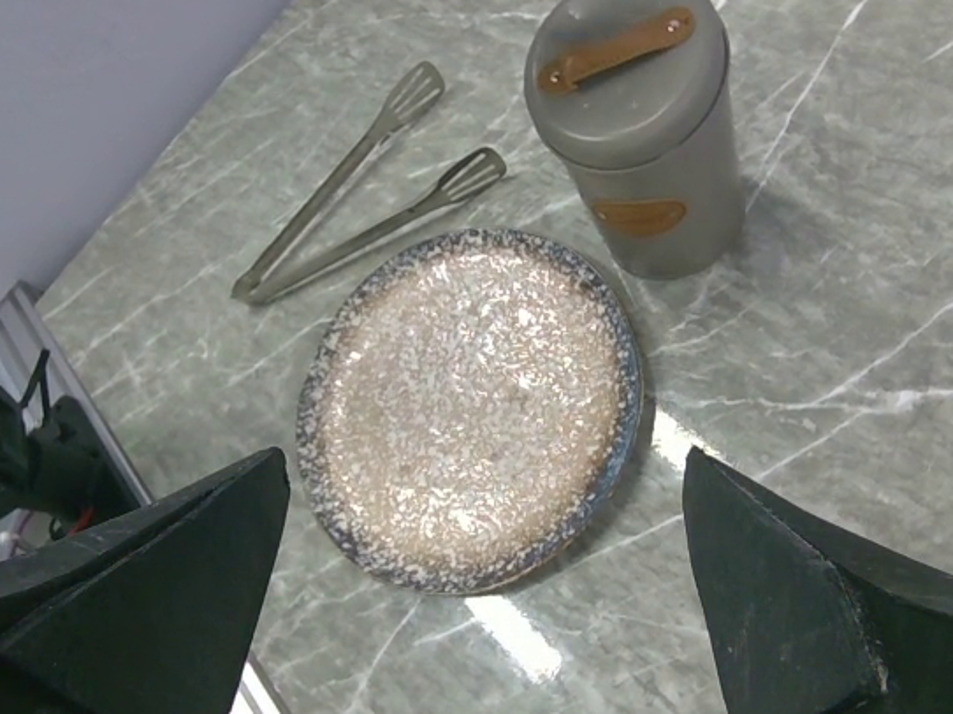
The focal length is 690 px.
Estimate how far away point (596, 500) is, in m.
0.444
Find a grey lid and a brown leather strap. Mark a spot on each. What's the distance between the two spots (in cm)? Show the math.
Grey lid: at (630, 113), depth ≈ 34.8 cm
Brown leather strap: at (670, 29), depth ≈ 34.4 cm
Gap across the image ≈ 4.5 cm
Depth gap = 34.8 - 34.4 = 0.4 cm
Distance = sqrt(gap across the image^2 + depth gap^2) = sqrt(4.5^2 + 0.4^2) = 4.5 cm
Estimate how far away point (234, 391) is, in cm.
61.5
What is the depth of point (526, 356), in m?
0.506
